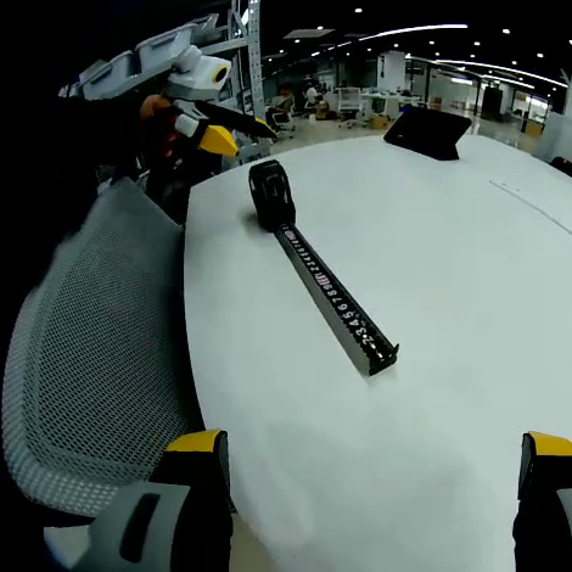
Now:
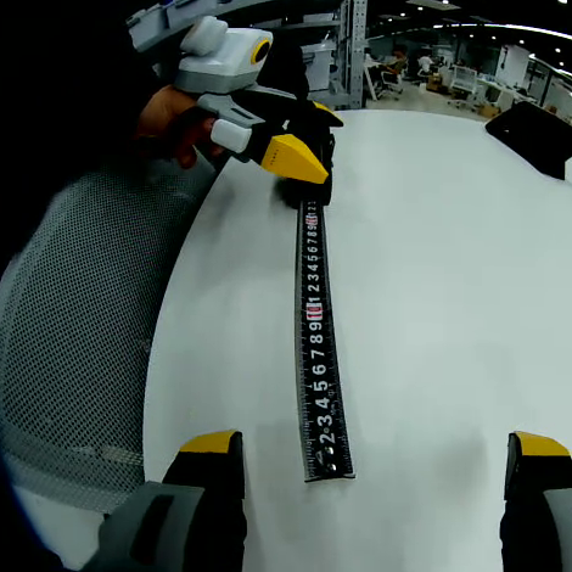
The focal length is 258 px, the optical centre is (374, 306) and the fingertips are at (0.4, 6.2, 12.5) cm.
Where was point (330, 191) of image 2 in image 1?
[294, 213]
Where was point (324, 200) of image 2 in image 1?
[291, 219]
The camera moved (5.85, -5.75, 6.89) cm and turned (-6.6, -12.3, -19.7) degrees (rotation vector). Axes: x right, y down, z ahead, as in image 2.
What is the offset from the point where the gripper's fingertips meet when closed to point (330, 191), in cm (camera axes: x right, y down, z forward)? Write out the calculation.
In image 1: (294, 213)
Lens distortion: small
With the camera's turn undone = (294, 213) rotated by (6.6, 12.3, 19.7) degrees = (390, 169)
Parallax in x = 390 − 330 = 60 px
Pixels from centre = 390 − 374 = 16 px
Depth = (focal length × move right − pixels from centre × move ahead) ÷ parallax = (258 × 5.85 − 16 × 6.89) ÷ 60 = (1509.3 − 110.24) ÷ 60 = 1399.06 ÷ 60 = 23.3 cm
Right of the camera ≈ -4.3 cm
Down from the camera ≈ -11.3 cm
From the fingertips = (right, down, depth) − fingertips = (-4.3, -11.3, 23.3) − (0.4, 6.2, 12.5) = (-4.7, -17.5, 10.8) cm
Would the fingertips close on that exact spot? no
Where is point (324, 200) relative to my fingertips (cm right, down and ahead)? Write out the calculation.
In image 1: (291, 219)
Lens distortion: small
With the camera's turn undone = (291, 219) rotated by (6.6, 12.3, 19.7) degrees = (385, 174)
Parallax in x = 385 − 324 = 61 px
Pixels from centre = 385 − 374 = 11 px
Depth = (focal length × move right − pixels from centre × move ahead) ÷ parallax = (258 × 5.85 − 11 × 6.89) ÷ 61 = (1509.3 − 75.79) ÷ 61 = 1433.51 ÷ 61 = 23.5 cm
Right of the camera ≈ -4.9 cm
Down from the camera ≈ -10.4 cm
From the fingertips = (right, down, depth) − fingertips = (-4.9, -10.4, 23.5) − (0.4, 6.2, 12.5) = (-5.3, -16.6, 11.0) cm
Would the fingertips close on that exact spot? no
